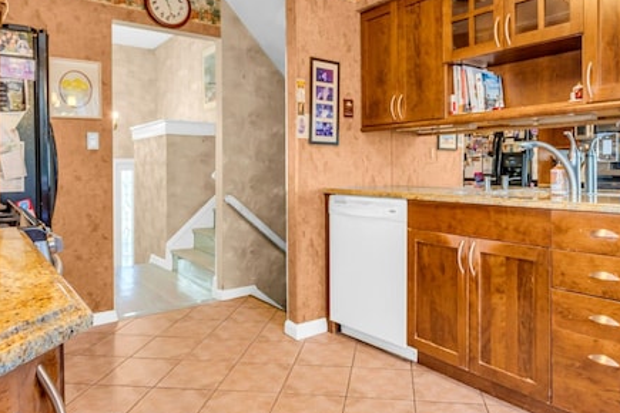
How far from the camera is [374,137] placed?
10.5ft

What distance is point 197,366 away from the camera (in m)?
2.57

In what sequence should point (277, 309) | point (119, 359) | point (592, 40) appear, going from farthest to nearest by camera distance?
point (277, 309), point (119, 359), point (592, 40)

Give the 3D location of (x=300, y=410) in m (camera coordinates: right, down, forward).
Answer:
(-0.04, 0.88, 2.09)

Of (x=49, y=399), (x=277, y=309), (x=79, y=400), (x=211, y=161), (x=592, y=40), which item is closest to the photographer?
(x=49, y=399)

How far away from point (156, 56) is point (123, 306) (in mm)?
3757

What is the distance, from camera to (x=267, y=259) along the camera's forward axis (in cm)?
404

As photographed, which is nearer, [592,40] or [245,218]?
[592,40]

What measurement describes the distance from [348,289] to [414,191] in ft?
2.43

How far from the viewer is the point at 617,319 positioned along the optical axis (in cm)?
164

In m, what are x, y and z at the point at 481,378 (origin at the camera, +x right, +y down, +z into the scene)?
(0.80, 0.79, 2.18)

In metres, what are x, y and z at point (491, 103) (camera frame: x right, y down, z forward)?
(1.03, -0.59, 2.53)

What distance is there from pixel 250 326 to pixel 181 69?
3508 millimetres

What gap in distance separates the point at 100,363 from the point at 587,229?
8.13ft

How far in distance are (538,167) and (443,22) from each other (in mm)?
979

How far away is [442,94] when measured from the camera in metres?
2.59

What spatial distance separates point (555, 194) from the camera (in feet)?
6.77

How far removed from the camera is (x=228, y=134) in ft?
12.3

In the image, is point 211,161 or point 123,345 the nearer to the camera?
point 123,345

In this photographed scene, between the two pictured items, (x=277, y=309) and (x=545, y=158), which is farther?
(x=277, y=309)

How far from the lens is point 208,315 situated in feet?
11.1

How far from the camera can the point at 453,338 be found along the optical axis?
2.24 meters

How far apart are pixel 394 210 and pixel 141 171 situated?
387 cm
